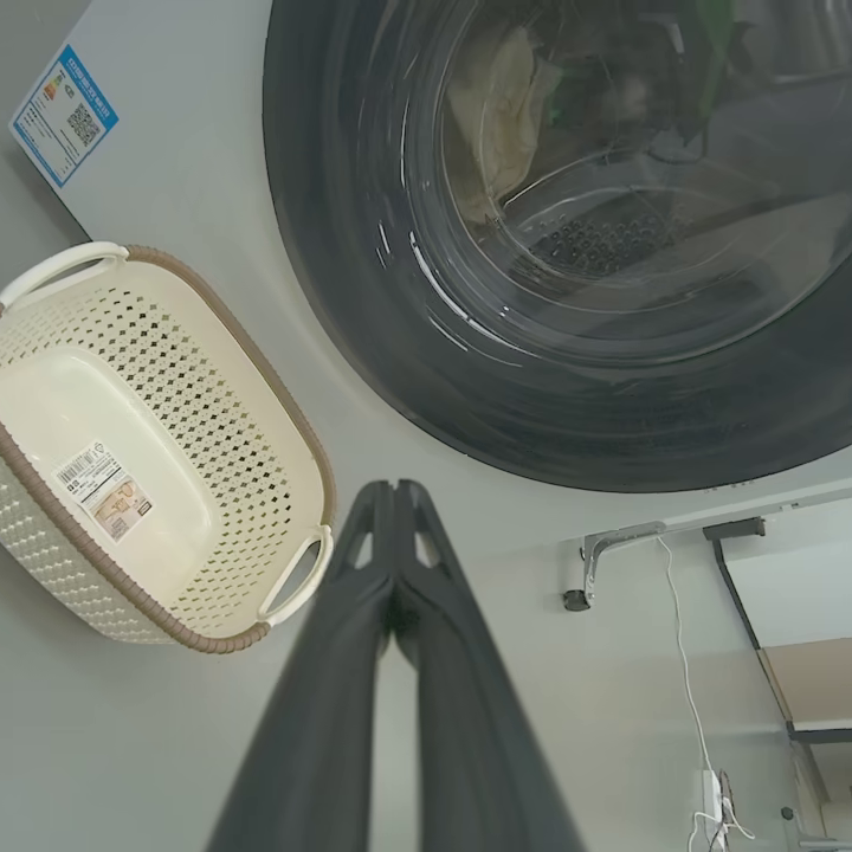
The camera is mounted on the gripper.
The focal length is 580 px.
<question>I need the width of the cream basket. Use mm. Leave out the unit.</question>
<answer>289</answer>
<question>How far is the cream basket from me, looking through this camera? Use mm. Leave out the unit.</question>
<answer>357</answer>
